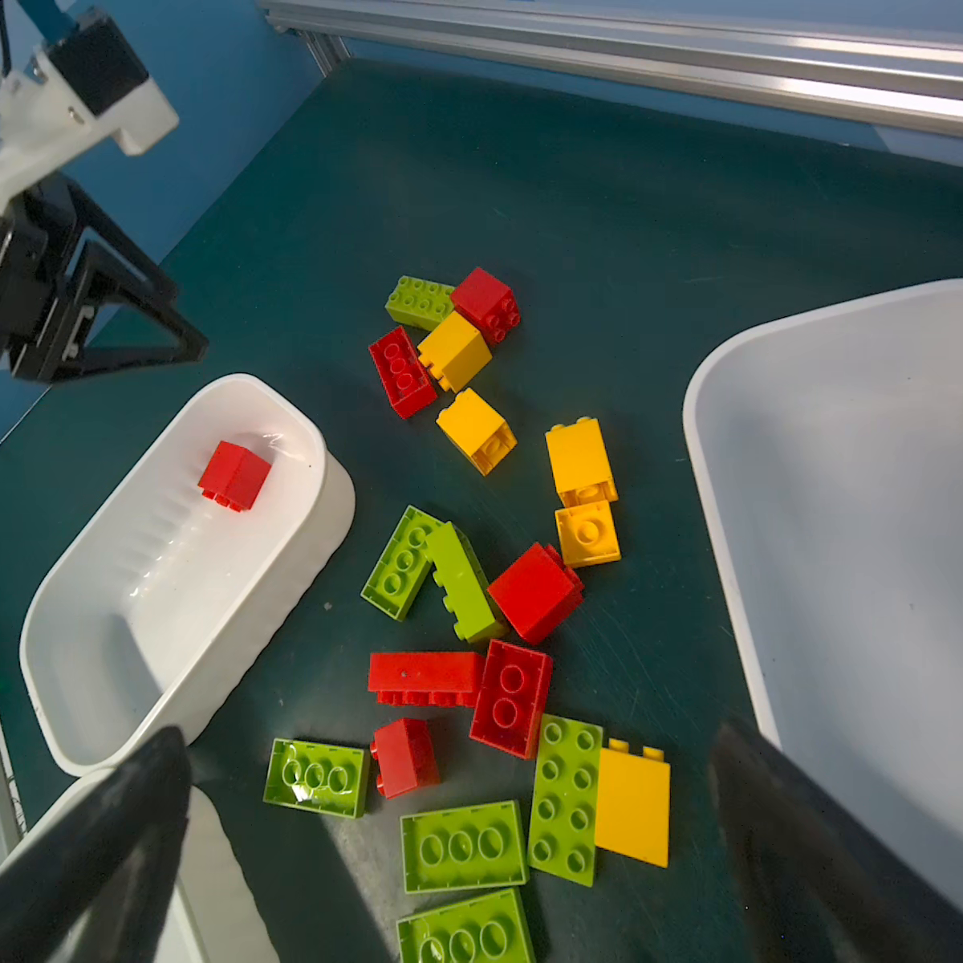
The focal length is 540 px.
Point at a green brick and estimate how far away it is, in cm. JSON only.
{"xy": [463, 851], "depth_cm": 27.6}
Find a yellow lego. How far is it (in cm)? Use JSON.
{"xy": [635, 777], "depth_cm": 25.4}
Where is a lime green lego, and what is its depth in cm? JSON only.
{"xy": [318, 777], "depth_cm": 31.9}
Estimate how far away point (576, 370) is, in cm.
37.5
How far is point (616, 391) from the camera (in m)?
0.36
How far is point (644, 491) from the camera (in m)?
0.32
